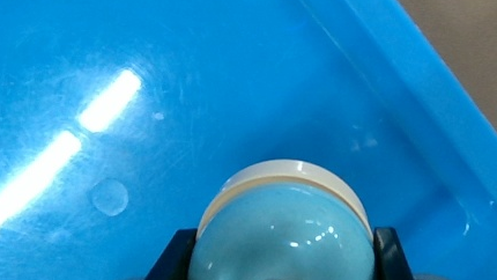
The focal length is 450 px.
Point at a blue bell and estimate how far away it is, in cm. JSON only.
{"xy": [284, 262], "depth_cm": 12.2}
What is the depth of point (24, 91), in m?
0.18
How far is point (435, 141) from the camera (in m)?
0.17
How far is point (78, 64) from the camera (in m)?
0.18
